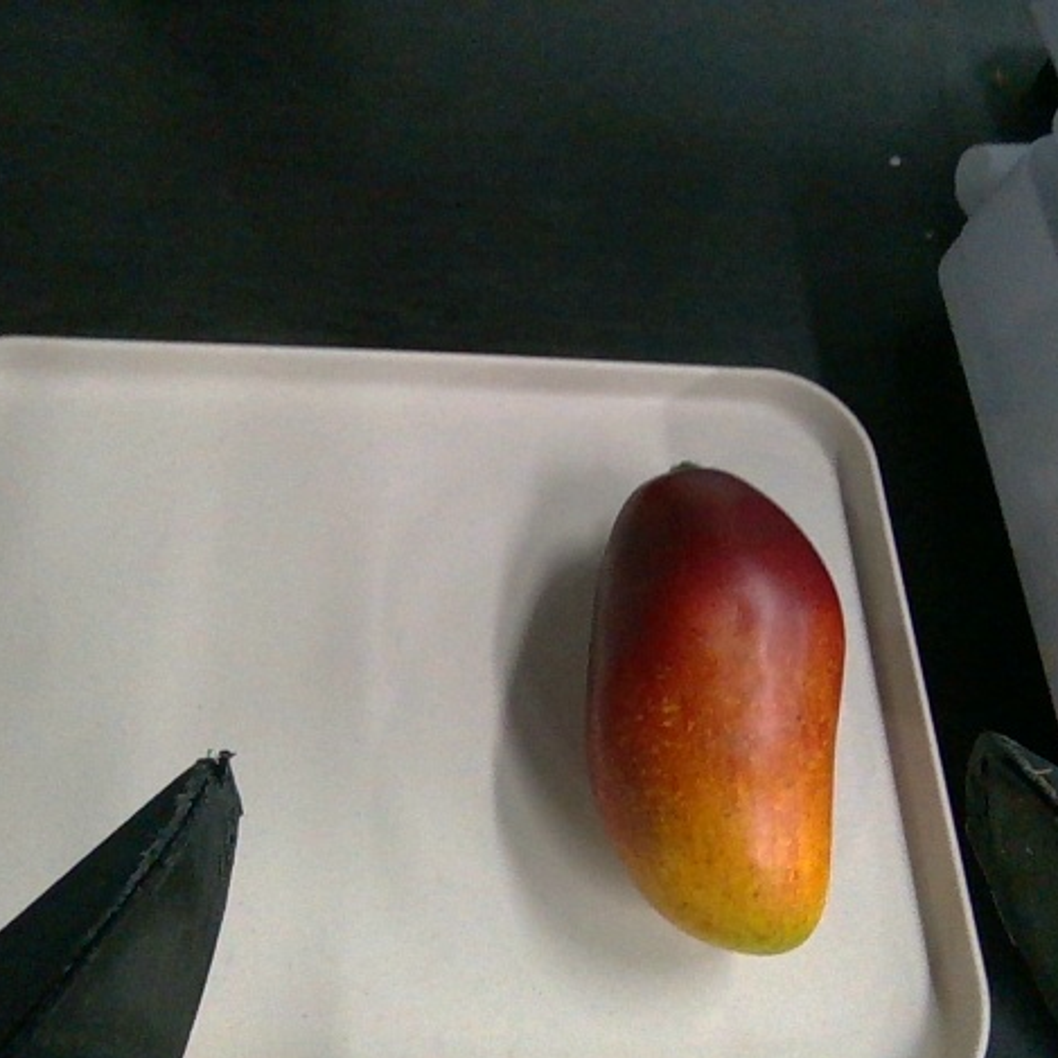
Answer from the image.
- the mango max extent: 114 millimeters
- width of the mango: 57 millimeters
